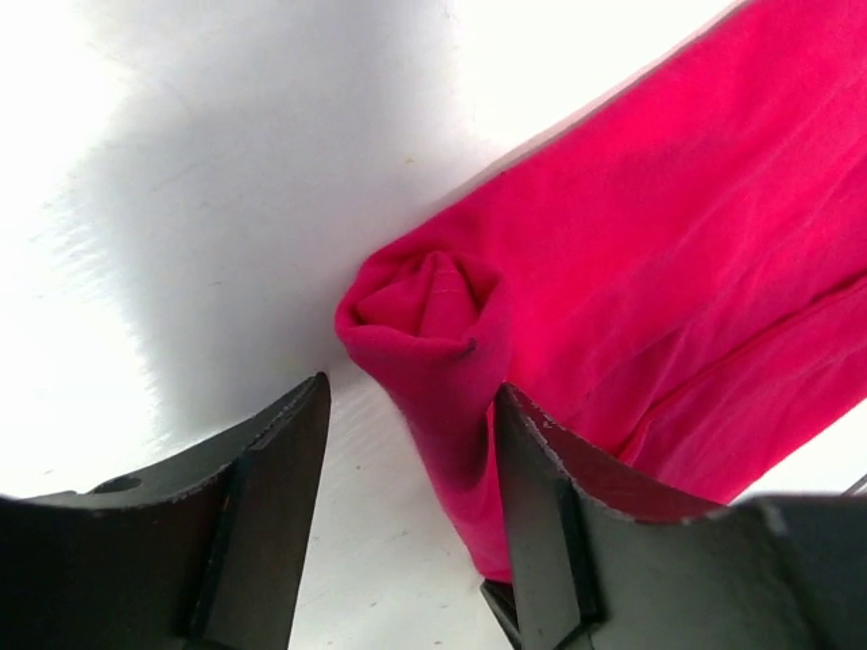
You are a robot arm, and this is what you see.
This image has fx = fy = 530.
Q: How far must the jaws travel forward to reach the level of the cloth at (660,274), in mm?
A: 53 millimetres
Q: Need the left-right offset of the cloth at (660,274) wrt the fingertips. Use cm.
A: Right: 8.6 centimetres
